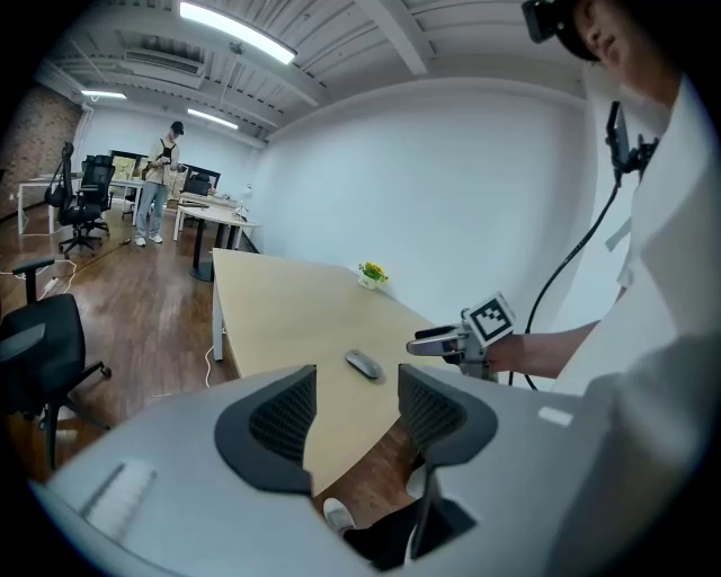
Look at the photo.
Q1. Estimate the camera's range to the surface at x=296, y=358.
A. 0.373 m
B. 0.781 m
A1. A. 0.373 m

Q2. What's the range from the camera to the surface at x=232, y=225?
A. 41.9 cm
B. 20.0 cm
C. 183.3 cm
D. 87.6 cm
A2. C. 183.3 cm

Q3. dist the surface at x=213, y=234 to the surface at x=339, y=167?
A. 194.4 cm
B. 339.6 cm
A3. B. 339.6 cm

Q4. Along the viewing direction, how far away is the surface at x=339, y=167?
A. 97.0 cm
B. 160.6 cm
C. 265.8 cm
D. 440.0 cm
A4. B. 160.6 cm

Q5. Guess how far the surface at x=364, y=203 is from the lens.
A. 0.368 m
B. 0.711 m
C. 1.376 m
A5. C. 1.376 m

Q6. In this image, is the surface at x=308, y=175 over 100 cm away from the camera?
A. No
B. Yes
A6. B. Yes

